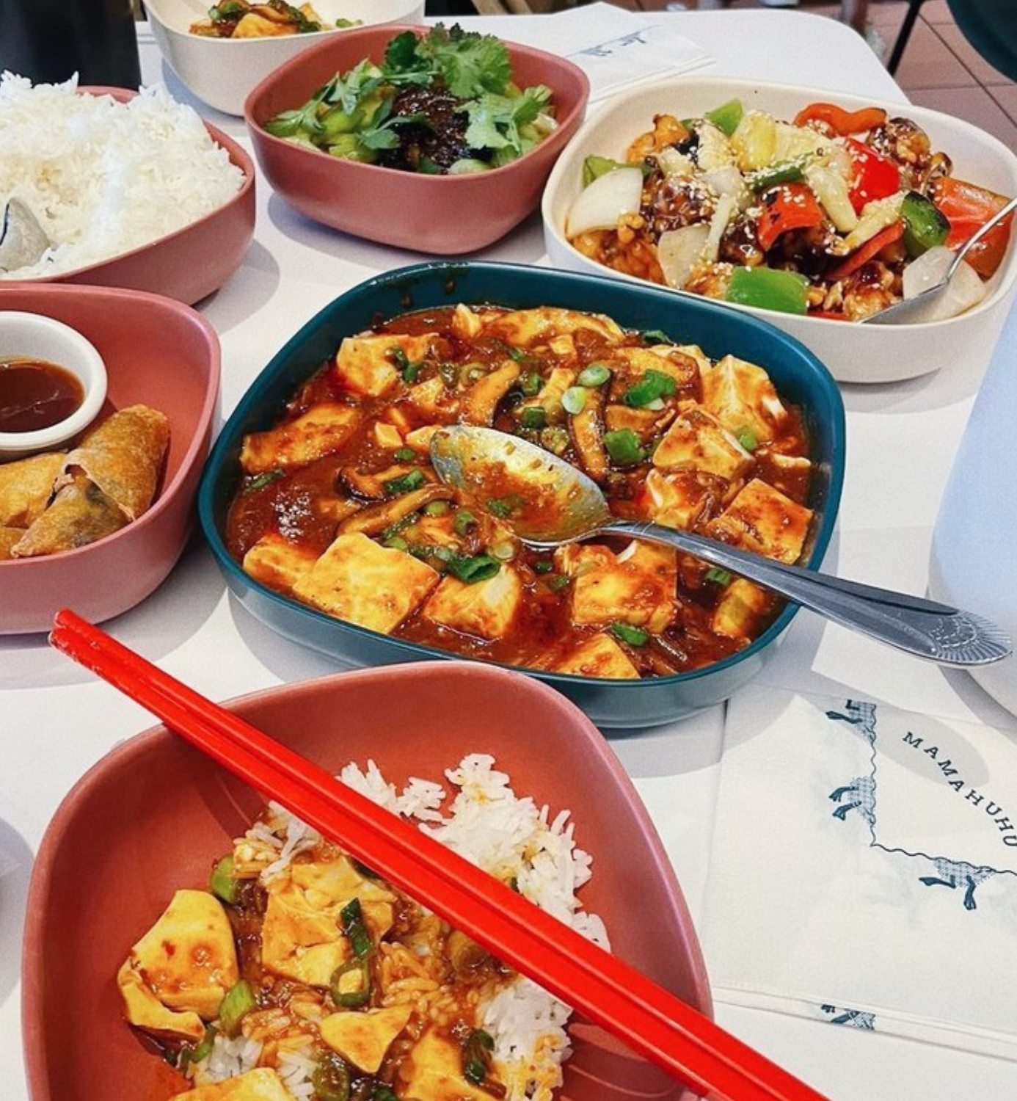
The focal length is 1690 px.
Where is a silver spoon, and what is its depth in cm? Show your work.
Location: (589, 513)
Opposite edges: (431, 451), (1007, 654)
Size in pixels = √((1007 - 431)² + (654 - 451)²) = 611 px
Actual size ≈ 20.2 cm
Distance = focal length × actual size / size in pixels = 1690 × 20.2 / 611 = 55.9 cm
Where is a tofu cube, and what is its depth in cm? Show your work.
Location: (365, 583)
Opposite edges: (297, 579), (433, 587)
Size in pixels = √((433 - 297)² + (587 - 579)²) = 136 px
Actual size ≈ 4.3 cm
Distance = focal length × actual size / size in pixels = 1690 × 4.3 / 136 = 53.4 cm
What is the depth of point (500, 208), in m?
0.697
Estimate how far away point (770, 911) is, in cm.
48.2
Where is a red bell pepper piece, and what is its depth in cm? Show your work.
Location: (841, 118)
Opposite edges: (795, 116), (885, 120)
Size in pixels = √((885 - 795)² + (120 - 116)²) = 90 px
Actual size ≈ 4.0 cm
Distance = focal length × actual size / size in pixels = 1690 × 4.0 / 90 = 75.1 cm
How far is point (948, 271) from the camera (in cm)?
65.8
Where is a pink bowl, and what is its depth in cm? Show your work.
Location: (396, 189)
Opposite edges: (254, 147), (548, 166)
Size in pixels = √((548 - 254)² + (166 - 147)²) = 295 px
Actual size ≈ 12.3 cm
Distance = focal length × actual size / size in pixels = 1690 × 12.3 / 295 = 70.5 cm
